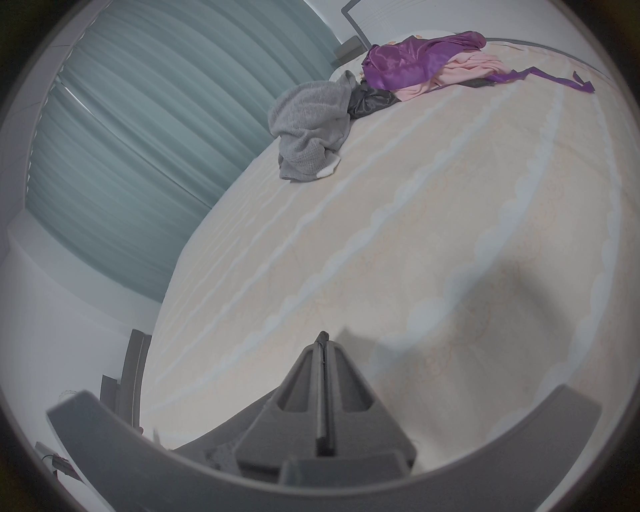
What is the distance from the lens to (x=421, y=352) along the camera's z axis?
0.247 feet

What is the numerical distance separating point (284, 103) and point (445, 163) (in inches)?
11.72

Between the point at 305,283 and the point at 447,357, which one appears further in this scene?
the point at 305,283

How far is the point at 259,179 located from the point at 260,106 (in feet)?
3.33

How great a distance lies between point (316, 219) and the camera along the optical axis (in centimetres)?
18.8

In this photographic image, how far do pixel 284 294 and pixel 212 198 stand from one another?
1.52 m

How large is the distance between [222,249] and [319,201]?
274mm

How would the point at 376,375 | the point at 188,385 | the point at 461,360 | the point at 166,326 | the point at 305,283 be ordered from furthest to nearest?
the point at 166,326
the point at 188,385
the point at 305,283
the point at 376,375
the point at 461,360

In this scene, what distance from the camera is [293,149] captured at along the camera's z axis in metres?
0.21

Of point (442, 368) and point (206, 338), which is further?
point (206, 338)

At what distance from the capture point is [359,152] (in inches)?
8.31

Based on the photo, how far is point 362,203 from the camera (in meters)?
0.16

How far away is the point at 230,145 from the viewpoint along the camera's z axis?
1.09 metres

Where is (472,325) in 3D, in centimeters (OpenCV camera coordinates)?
(7.7, 3.5, 6.5)

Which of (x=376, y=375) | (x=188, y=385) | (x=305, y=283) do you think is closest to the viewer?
(x=376, y=375)

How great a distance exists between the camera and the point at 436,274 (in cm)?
8.9

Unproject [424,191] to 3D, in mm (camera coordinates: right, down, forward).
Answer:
(84, -51, 120)

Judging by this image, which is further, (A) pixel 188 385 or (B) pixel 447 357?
(A) pixel 188 385

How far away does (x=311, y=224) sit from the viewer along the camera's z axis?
0.19 meters

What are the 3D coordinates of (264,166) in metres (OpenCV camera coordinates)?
(-0.192, -0.315, 0.552)

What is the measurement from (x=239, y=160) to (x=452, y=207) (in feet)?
4.87

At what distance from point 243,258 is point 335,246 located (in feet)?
0.56

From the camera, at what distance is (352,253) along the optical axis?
0.444 feet
